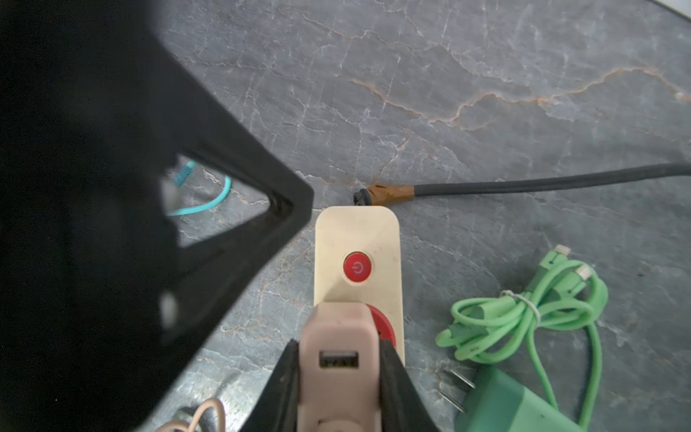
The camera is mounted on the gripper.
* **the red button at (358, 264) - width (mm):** 15
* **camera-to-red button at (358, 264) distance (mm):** 128
